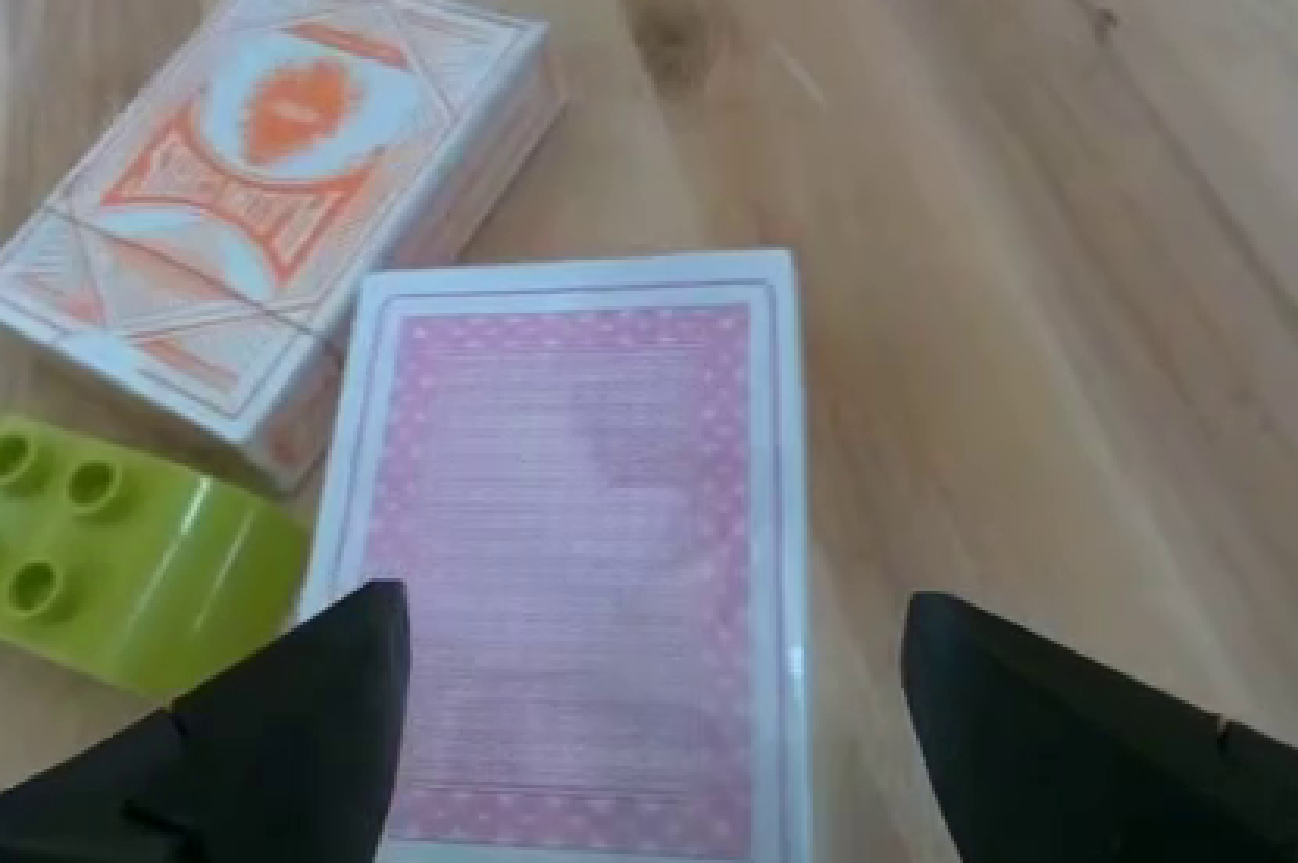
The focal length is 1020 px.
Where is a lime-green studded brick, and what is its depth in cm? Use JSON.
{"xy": [101, 558], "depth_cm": 14.2}
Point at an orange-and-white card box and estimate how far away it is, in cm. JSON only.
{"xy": [308, 157], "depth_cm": 17.0}
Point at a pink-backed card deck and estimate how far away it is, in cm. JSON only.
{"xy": [567, 467], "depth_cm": 13.3}
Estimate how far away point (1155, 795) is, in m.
0.068
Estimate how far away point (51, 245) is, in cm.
17.3
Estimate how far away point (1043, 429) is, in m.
0.146
